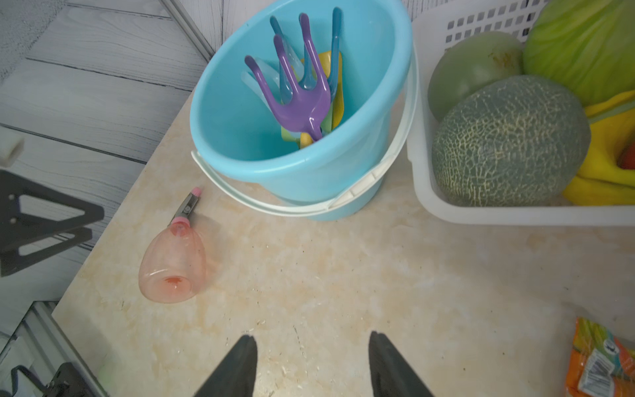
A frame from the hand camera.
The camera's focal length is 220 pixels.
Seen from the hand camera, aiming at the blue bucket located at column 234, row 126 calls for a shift up.
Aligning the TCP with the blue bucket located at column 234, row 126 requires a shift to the left.
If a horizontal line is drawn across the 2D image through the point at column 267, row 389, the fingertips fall above it.
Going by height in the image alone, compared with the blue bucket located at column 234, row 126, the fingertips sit lower.
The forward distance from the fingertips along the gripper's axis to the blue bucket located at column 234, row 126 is 21.8cm.
